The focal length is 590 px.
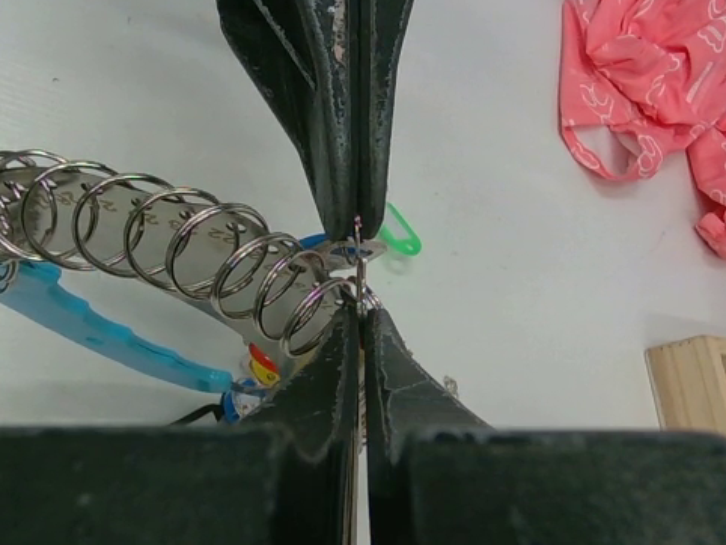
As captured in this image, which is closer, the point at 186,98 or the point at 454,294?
the point at 186,98

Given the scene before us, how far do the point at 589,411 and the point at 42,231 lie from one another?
37.5 cm

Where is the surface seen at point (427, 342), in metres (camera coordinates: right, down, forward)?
(0.038, 0.041, 0.351)

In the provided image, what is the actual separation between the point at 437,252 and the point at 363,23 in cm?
26.3

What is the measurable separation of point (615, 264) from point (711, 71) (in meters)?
0.251

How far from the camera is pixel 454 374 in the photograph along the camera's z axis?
354 millimetres

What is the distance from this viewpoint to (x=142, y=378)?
257 mm

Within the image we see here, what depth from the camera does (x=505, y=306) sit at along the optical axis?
0.398 meters

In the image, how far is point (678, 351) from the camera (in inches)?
17.54

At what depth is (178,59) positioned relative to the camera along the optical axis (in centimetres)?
32.0

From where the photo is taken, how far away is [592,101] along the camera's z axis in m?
0.539

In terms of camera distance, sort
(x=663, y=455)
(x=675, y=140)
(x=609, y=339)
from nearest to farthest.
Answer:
(x=663, y=455)
(x=609, y=339)
(x=675, y=140)

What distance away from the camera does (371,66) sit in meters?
0.126

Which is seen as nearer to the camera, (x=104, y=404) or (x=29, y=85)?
(x=104, y=404)

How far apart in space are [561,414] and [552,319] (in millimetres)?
67

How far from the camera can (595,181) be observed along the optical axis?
0.515 meters

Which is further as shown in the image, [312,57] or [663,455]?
[312,57]

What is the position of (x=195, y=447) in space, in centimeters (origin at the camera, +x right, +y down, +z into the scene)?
(-0.9, 1.0, 3.4)

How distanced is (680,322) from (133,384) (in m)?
0.459

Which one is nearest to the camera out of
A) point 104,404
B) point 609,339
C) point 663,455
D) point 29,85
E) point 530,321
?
point 663,455

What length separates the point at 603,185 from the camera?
1.700 ft

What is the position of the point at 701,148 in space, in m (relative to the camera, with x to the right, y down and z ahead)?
(0.368, -0.135, 0.626)
